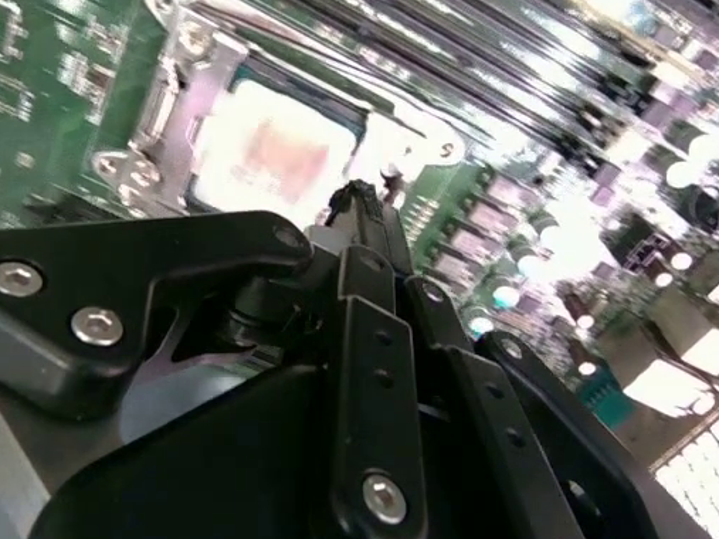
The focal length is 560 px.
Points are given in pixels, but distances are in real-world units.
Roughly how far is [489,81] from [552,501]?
0.410 ft

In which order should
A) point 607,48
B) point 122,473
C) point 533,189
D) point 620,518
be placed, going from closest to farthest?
point 122,473 < point 620,518 < point 607,48 < point 533,189

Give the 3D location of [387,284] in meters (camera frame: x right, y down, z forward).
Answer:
(0.006, 0.003, 0.120)

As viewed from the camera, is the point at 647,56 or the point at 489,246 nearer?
the point at 647,56

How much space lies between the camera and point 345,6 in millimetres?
155

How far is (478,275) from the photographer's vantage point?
0.204 metres

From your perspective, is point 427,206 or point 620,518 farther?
point 427,206

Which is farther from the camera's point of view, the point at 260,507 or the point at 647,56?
the point at 647,56

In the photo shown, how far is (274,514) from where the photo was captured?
0.065 meters

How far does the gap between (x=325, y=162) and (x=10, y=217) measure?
0.375 ft

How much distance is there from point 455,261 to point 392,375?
11.1cm

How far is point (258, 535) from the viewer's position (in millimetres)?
62

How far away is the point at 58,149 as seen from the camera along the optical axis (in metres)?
0.177

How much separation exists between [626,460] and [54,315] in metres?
0.097

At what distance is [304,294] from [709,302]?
152mm

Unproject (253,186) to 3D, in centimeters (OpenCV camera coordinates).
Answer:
(-3.4, -2.6, 17.6)

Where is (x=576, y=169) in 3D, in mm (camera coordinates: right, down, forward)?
(70, -32, 184)

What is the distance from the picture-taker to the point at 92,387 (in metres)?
0.068

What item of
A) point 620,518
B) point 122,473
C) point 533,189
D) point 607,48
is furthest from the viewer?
point 533,189

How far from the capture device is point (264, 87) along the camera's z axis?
0.528 feet

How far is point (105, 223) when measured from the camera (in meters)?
0.089

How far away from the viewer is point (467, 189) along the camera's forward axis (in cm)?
18.7
